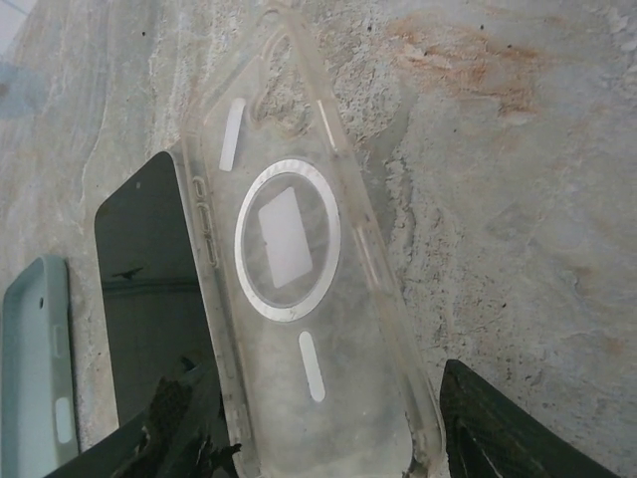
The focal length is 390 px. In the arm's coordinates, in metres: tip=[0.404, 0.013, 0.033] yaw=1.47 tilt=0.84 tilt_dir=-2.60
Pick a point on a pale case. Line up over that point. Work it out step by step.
Pale case: pixel (35, 358)
Going straight down, the gripper lands at: (377, 369)
Offset right in the image ≈ -0.235 m
Offset up in the image ≈ -0.014 m, after correcting for the viewing angle (in raw pixels, the point is above the landing spot)
Image right, in the arm's axes = (cos(yaw), sin(yaw)) = (cos(1.47), sin(1.47)) = (0.101, 0.995)
Image up, in the arm's axes = (-sin(yaw), cos(yaw)) = (-0.995, 0.101)
Move = offset right × image right + offset up × image up = -0.235 × (0.101, 0.995) + (-0.014) × (-0.995, 0.101) = (-0.010, -0.235) m
New position = tip + move = (0.404, 0.013) + (-0.010, -0.235) = (0.394, -0.222) m
Length of the move = √((-0.010)² + (-0.235)²) = 0.235 m
Lined up before moving (within 0.02 m)? 0.235 ≥ 0.02, so no
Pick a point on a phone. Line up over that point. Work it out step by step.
Phone: pixel (149, 289)
Going straight down, the gripper lands at: (377, 369)
Offset right in the image ≈ -0.102 m
Offset up in the image ≈ 0.026 m
Image right, in the arm's axes = (cos(yaw), sin(yaw)) = (cos(1.47), sin(1.47)) = (0.101, 0.995)
Image up, in the arm's axes = (-sin(yaw), cos(yaw)) = (-0.995, 0.101)
Move = offset right × image right + offset up × image up = -0.102 × (0.101, 0.995) + 0.026 × (-0.995, 0.101) = (-0.036, -0.099) m
New position = tip + move = (0.404, 0.013) + (-0.036, -0.099) = (0.368, -0.086) m
Length of the move = √((-0.036)² + (-0.099)²) = 0.105 m
Lined up before moving (within 0.02 m)? 0.105 ≥ 0.02, so no
